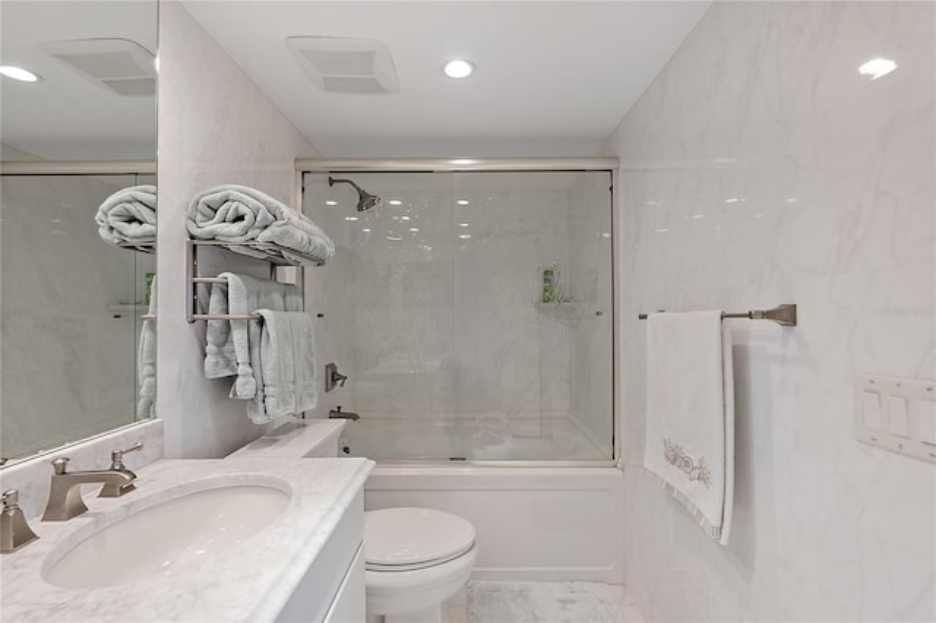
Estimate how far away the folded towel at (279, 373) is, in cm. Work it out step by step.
Opposite edges: (287, 311), (282, 419)
Actual span: about 34.1 cm
Apparent span = sqrt((287 - 282)^2 + (419 - 311)^2) = 108 px
Focal length: about 460 px
Depth = focal length * actual span / apparent span = 460 * 34.1 / 108 = 145.2 cm
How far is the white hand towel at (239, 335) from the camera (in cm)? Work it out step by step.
Opposite edges: (246, 275), (246, 399)
Actual span: about 36.8 cm
Apparent span = 399 - 275 = 124 px
Depth = focal length * actual span / apparent span = 460 * 36.8 / 124 = 136.5 cm
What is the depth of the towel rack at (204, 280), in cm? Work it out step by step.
Opposite edges: (185, 265), (282, 266)
Actual span: about 27.9 cm
Apparent span = sqrt((282 - 185)^2 + (266 - 265)^2) = 97 px
Depth = focal length * actual span / apparent span = 460 * 27.9 / 97 = 132.3 cm
